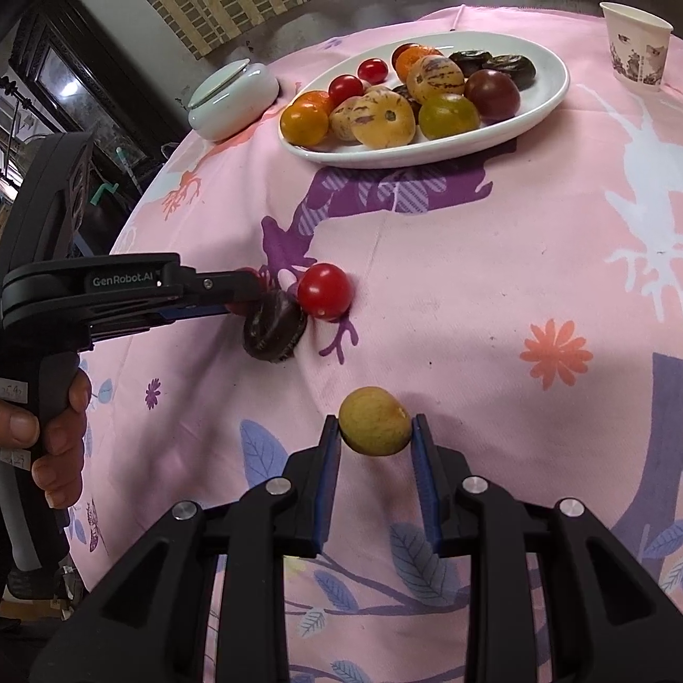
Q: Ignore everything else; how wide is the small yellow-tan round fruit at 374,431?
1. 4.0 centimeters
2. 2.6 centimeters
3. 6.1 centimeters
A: 2.
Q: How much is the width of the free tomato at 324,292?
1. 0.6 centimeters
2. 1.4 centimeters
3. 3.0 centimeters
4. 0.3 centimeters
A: 3.
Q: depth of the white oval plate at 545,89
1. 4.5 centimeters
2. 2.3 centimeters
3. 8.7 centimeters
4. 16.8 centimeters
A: 4.
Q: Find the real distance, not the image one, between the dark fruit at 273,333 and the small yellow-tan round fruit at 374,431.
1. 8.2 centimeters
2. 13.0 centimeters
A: 1.
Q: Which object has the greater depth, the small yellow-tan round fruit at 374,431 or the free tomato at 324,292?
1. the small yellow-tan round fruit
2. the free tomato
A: 2.
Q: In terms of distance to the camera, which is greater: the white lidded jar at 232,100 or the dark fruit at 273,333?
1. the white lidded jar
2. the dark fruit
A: 1.
